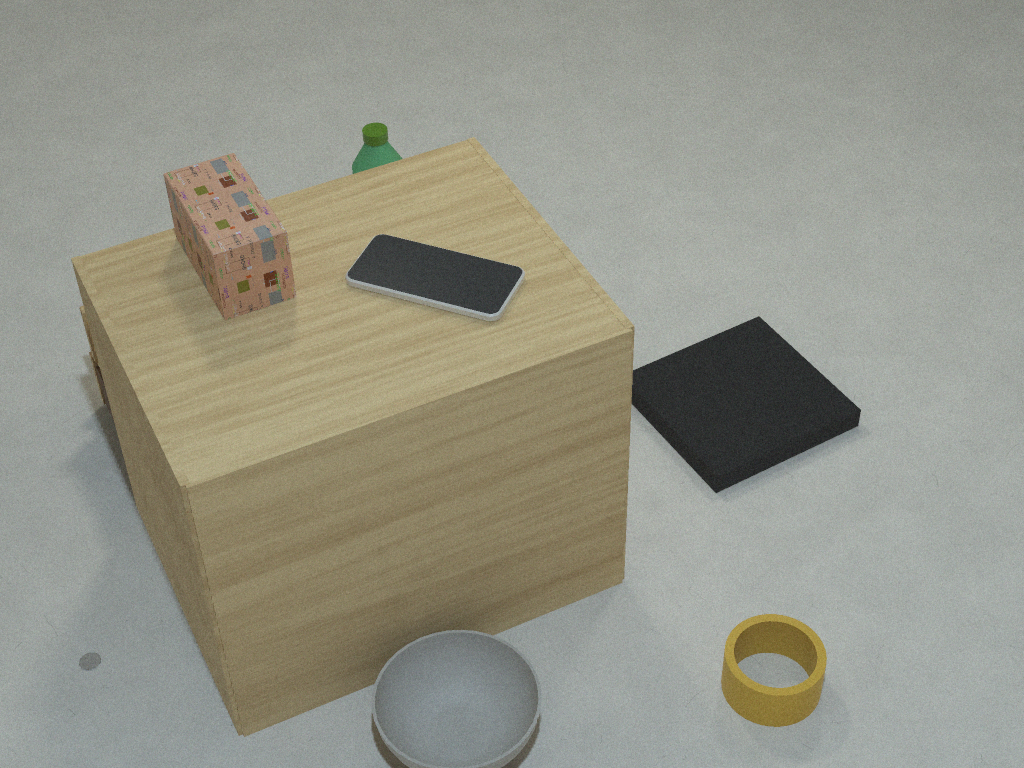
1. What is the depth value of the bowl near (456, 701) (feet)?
Measured from the camera, the bowl near (456, 701) is 5.0 feet away.
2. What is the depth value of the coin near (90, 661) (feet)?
Measured from the camera, the coin near (90, 661) is 5.1 feet away.
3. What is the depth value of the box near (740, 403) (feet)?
Measured from the camera, the box near (740, 403) is 5.8 feet away.
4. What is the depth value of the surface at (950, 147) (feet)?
Measured from the camera, the surface at (950, 147) is 7.0 feet away.
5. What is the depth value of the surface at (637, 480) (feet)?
Measured from the camera, the surface at (637, 480) is 5.6 feet away.
